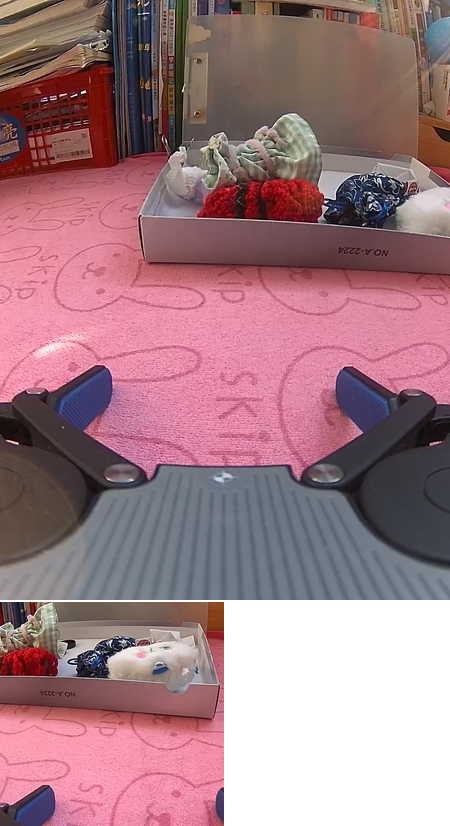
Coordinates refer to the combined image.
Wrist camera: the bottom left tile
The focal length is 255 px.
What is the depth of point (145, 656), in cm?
22.0
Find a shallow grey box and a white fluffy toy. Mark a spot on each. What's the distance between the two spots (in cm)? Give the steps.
Shallow grey box: pixel (85, 697), depth ≈ 23.2 cm
White fluffy toy: pixel (150, 661), depth ≈ 21.6 cm
Difference in the image plane ≈ 6.6 cm
Depth difference = 23.2 − 21.6 = 1.6 cm
Total distance = √(difference in the image plane² + depth difference²) = √(6.6² + 1.6²) = 6.8 cm
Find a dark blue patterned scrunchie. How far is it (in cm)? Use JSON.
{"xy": [98, 657], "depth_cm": 26.2}
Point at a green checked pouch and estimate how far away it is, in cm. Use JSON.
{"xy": [30, 630], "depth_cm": 26.3}
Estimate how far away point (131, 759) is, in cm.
18.9
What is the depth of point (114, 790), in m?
0.17
